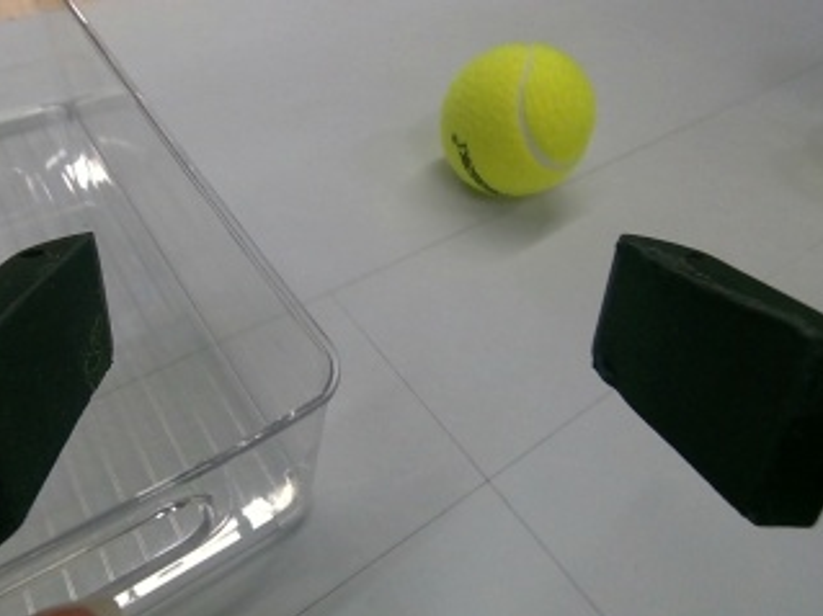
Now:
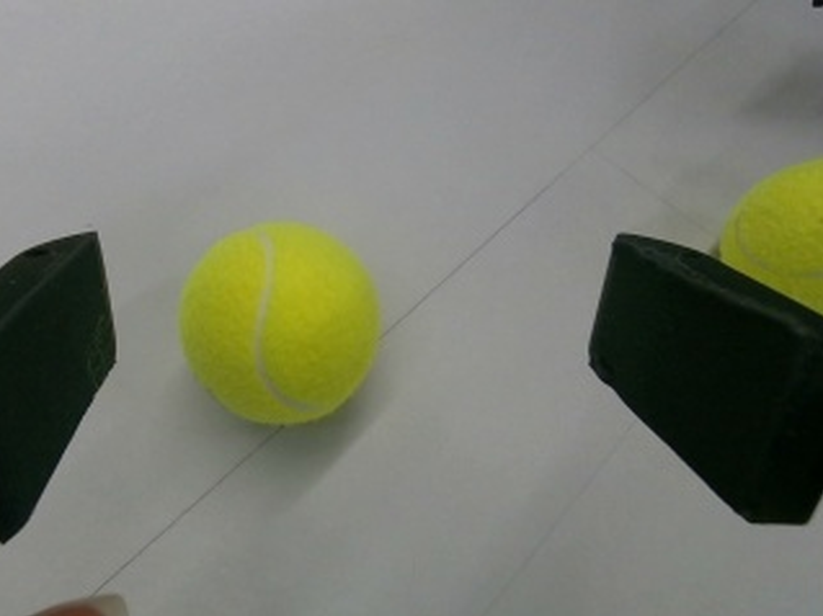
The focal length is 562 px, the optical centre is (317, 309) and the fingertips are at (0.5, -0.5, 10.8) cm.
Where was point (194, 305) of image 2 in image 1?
[459, 97]
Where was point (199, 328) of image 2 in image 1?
[468, 107]
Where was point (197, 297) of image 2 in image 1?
[461, 91]
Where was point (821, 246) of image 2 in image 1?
out of view
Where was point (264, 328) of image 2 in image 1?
[523, 102]
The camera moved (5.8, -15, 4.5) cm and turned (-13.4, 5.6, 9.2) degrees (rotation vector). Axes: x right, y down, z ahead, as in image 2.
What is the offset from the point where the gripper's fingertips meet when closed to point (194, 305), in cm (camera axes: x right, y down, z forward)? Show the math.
Match in image 1: (459, 97)
Lens distortion: small
Without the rotation = (459, 97) rotated by (13.4, -5.6, -9.2) degrees = (366, -84)
Parallax in y = -84 − 305 = -389 px
Pixels from centre = -84 − 309 = -393 px
Depth = (focal length × move down − pixels from centre × move ahead) / parallax = (562 × (-15) − (-393) × 4.5) / (-389) = (-8430 − (-1768.5)) / (-389) = -6661.5 / (-389) = 17.1 cm
Right of the camera = (x − centre x) × depth / focal length = (194 − 317) × 17.1 / 562 = -3.7 cm
Down from the camera = (y − centre y) × depth / focal length = (305 − 309) × 17.1 / 562 = -0.1 cm
Offset = (right, down, depth) − fingertips = (-3.7, -0.1, 17.1) − (0.5, -0.5, 10.8) = (-4.2, 0.4, 6.3) cm
Would closing now pinch that exact spot? no
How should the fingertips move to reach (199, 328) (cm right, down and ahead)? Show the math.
Match in image 1: (468, 107)
Lens distortion: small
Without the rotation = (468, 107) rotated by (13.4, -5.6, -9.2) degrees = (377, -72)
Parallax in y = -72 − 328 = -400 px
Pixels from centre = -72 − 309 = -381 px
Depth = (focal length × move down − pixels from centre × move ahead) / parallax = (562 × (-15) − (-381) × 4.5) / (-400) = (-8430 − (-1714.5)) / (-400) = -6715.5 / (-400) = 16.8 cm
Right of the camera = (x − centre x) × depth / focal length = (199 − 317) × 16.8 / 562 = -3.5 cm
Down from the camera = (y − centre y) × depth / focal length = (328 − 309) × 16.8 / 562 = 0.6 cm
Offset = (right, down, depth) − fingertips = (-3.5, 0.6, 16.8) − (0.5, -0.5, 10.8) = (-4.0, 1.1, 6.0) cm
Would closing now pinch that exact spot? no
